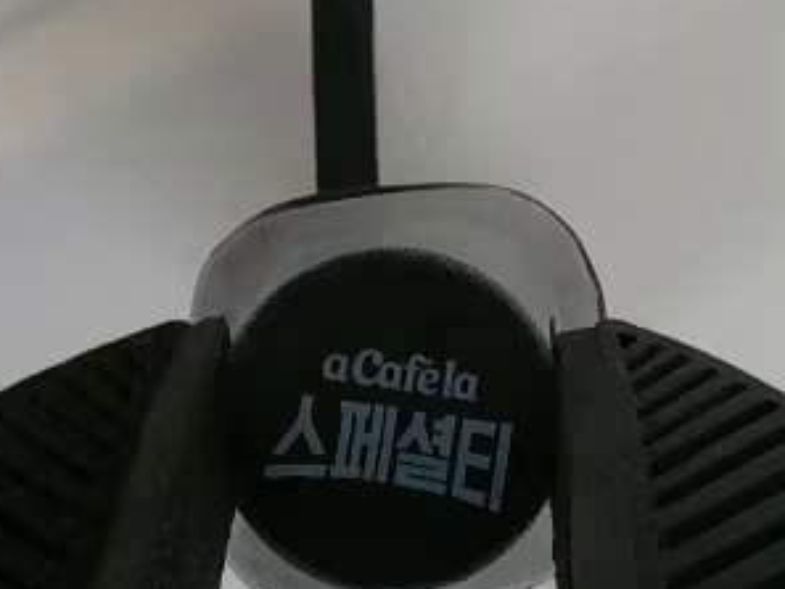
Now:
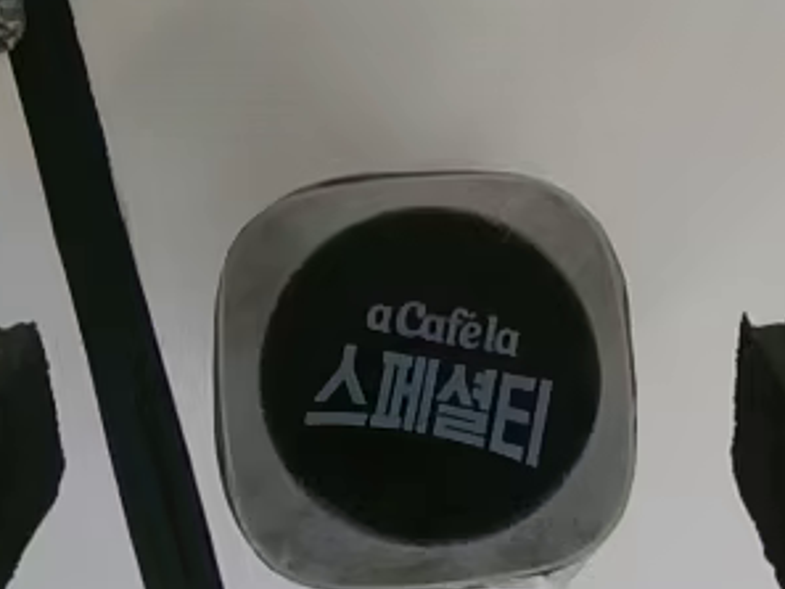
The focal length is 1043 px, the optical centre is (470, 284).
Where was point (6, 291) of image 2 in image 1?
[257, 121]
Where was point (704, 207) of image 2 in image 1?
out of view
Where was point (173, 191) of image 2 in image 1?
[422, 72]
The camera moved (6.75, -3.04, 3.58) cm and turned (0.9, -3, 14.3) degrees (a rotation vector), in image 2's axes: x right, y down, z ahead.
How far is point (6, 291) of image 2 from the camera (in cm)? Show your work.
Match in image 1: (257, 121)
Lens distortion: small
Corrected for the turn = (257, 121) rotated by (-0.9, 3, -14.3) degrees = (282, 189)
Parallax in x = 282 − 6 = 276 px
Pixels from centre = 282 − 470 = -188 px
Depth = (focal length × move right − pixels from centre × move ahead) ÷ parallax = (1043 × 6.75 − (-188) × 3.58) ÷ 276 = (7040.25 − (-673.04)) ÷ 276 = 7713.29 ÷ 276 = 27.9 cm
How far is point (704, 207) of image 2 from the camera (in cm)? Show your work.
Match in image 1: out of view, so can't triangulate
Depth by eye ≈ 28.8 cm
